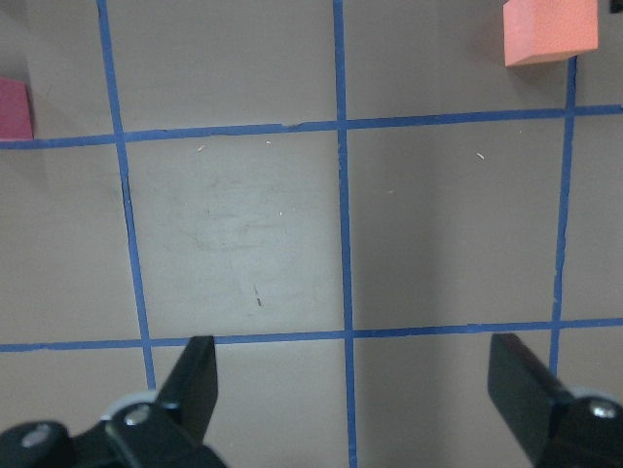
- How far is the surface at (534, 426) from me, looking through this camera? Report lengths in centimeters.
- 11.1 centimeters.
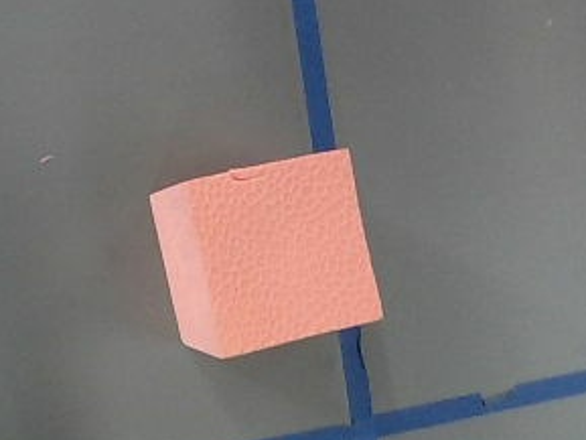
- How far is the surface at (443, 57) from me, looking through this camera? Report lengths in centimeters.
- 40.3 centimeters.
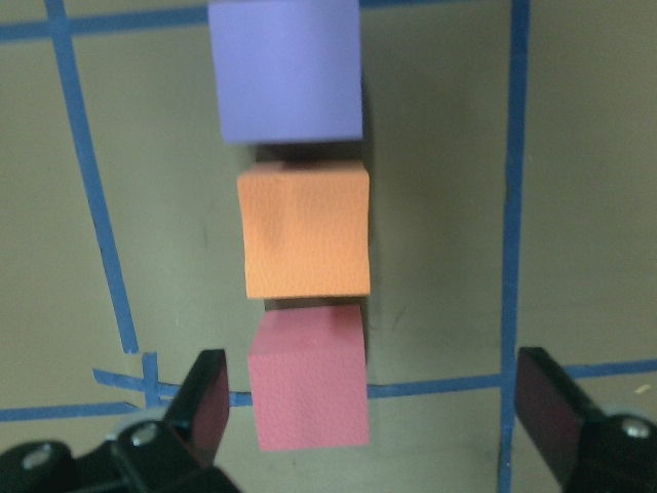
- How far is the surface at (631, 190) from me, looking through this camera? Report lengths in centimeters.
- 30.4 centimeters.
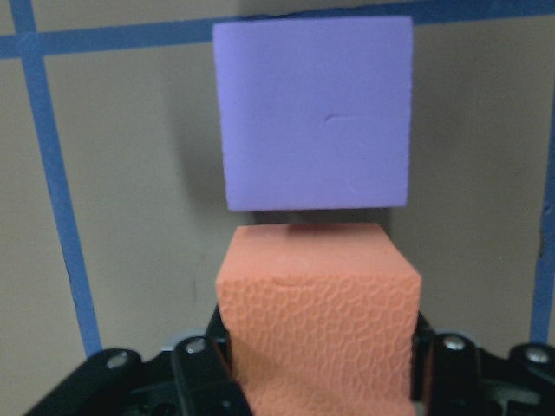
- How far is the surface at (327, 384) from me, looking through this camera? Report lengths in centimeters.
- 12.5 centimeters.
